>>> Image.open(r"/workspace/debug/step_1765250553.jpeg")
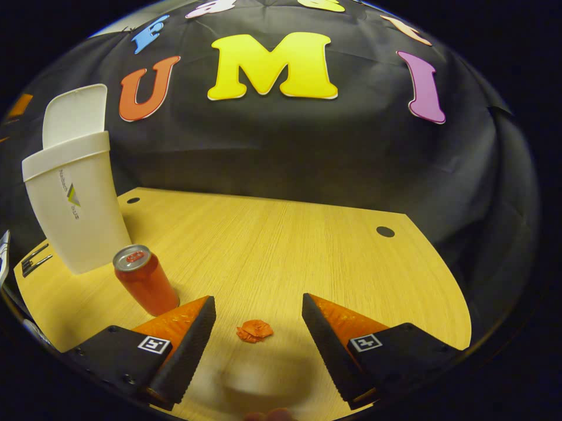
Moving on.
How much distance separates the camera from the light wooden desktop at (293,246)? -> The depth is 0.389 m.
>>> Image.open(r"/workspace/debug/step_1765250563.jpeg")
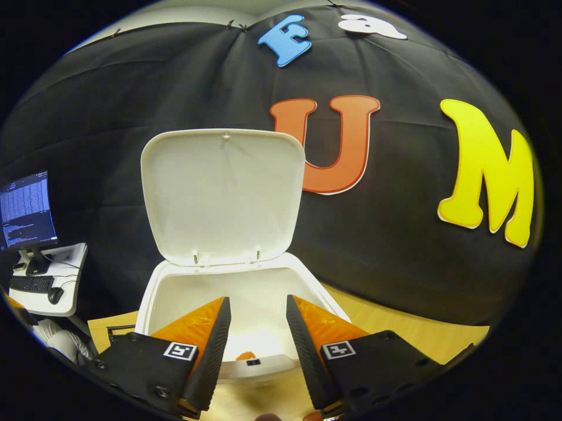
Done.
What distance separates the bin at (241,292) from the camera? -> Somewhere near 0.260 m.
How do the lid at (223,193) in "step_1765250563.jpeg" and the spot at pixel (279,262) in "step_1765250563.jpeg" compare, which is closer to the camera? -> The lid at (223,193) in "step_1765250563.jpeg", it seems.
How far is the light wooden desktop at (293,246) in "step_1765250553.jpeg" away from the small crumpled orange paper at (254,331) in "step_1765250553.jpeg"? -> Around 0.224 m, point to point.
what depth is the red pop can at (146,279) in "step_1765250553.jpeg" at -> Maybe 0.155 m.
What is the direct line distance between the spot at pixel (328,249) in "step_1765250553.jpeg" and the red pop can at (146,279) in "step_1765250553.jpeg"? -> Roughly 0.342 m.
